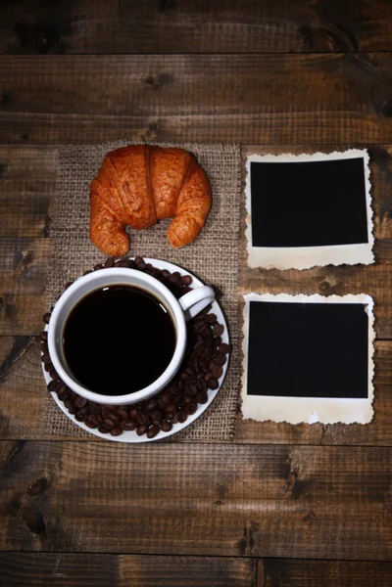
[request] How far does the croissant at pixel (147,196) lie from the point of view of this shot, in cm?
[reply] About 74.2 centimeters
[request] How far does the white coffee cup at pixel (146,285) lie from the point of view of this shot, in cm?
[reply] About 66.4 centimeters
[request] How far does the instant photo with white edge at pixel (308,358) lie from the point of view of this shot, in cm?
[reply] About 76.2 centimeters
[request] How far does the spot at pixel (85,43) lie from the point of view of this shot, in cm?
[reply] About 81.1 centimeters
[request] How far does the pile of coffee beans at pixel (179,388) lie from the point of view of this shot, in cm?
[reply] About 71.2 centimeters
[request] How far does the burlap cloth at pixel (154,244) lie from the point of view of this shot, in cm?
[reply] About 77.2 centimeters
